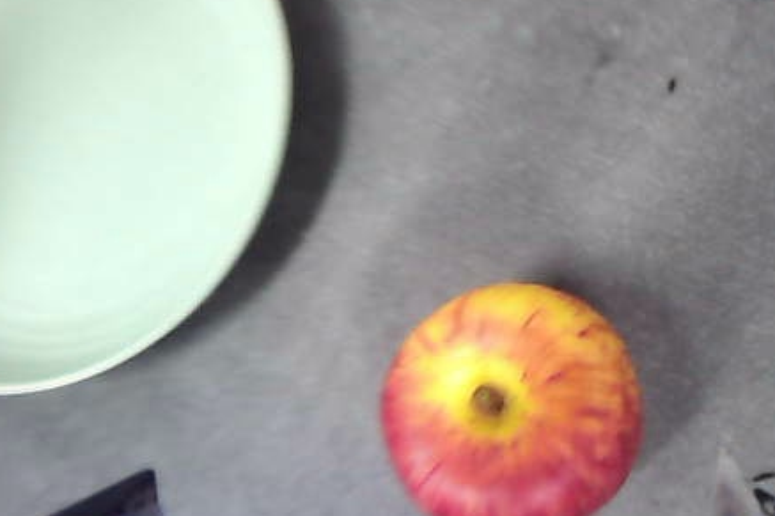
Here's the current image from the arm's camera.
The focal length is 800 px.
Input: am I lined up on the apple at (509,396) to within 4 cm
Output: yes
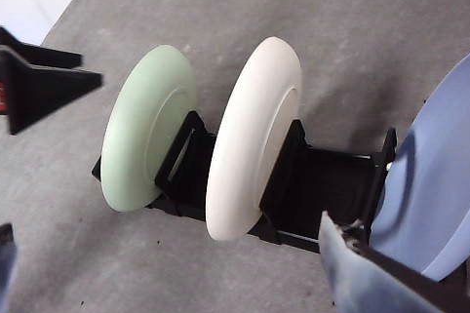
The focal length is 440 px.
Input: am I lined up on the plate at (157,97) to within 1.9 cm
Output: no
